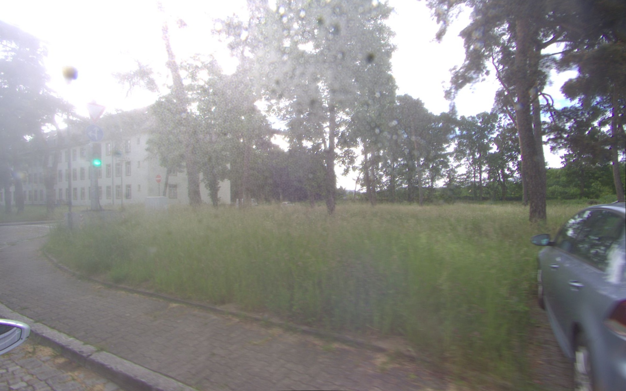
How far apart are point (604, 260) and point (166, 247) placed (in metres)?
6.13

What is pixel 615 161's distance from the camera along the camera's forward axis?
787 cm

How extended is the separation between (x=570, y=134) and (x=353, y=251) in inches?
293

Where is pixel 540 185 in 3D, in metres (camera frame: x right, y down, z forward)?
(7.37, -0.48, 10.40)

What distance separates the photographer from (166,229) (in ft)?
19.6

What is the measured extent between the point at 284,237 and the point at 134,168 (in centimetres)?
5364

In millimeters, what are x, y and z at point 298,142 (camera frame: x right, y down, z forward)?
(-1036, -4010, 22477)

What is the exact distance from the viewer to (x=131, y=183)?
50.5 metres

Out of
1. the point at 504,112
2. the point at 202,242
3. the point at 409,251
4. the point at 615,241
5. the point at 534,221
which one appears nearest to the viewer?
the point at 615,241

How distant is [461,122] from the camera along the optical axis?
301 inches

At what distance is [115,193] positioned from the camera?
53.1 m

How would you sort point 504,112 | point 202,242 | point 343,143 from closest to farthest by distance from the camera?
point 202,242
point 504,112
point 343,143

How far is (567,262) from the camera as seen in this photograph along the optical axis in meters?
3.03

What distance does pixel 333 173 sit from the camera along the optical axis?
20.4m

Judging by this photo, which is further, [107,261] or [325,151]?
[325,151]

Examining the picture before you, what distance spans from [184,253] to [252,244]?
3.83 feet

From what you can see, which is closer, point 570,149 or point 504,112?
point 504,112

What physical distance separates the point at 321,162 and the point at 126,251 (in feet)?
49.2

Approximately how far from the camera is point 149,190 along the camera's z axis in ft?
158

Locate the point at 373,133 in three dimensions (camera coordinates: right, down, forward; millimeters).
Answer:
(4053, -4376, 21471)

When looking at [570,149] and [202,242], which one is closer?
[202,242]

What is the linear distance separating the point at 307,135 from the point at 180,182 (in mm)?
39387

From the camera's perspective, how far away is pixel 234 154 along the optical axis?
2689 cm
